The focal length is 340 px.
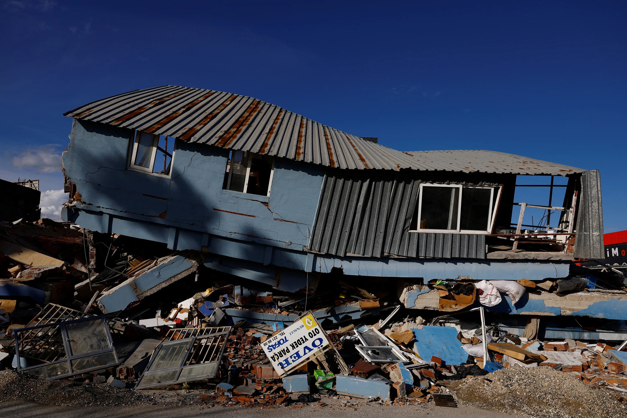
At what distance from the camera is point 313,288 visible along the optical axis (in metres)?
8.91

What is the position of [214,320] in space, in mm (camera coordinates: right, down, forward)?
(-2491, 2817, 8617)

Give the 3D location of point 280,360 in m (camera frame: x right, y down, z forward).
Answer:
(-0.62, 2.86, 6.45)

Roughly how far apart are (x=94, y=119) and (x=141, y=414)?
6426mm

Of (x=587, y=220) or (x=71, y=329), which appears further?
(x=587, y=220)

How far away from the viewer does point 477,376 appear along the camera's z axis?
276 inches

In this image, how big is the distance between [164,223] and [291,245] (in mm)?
3087

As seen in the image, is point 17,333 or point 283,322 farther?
point 283,322

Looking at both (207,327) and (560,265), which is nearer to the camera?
(207,327)

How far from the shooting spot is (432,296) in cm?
870

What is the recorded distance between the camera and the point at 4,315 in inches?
329

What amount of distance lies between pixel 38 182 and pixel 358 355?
30.4m

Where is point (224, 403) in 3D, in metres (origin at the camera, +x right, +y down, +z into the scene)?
(-1.37, 3.01, 5.30)

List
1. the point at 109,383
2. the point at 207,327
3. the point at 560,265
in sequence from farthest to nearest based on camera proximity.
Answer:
the point at 560,265 → the point at 207,327 → the point at 109,383

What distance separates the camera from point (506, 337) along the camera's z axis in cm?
903

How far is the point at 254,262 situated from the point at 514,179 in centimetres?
965

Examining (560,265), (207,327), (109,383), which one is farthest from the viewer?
(560,265)

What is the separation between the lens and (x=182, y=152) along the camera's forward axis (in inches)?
320

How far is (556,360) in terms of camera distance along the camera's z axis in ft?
26.6

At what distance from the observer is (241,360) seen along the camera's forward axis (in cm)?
706

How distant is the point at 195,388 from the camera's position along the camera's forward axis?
595 cm

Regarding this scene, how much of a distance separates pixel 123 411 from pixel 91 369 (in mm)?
1713

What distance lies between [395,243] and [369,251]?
69 cm
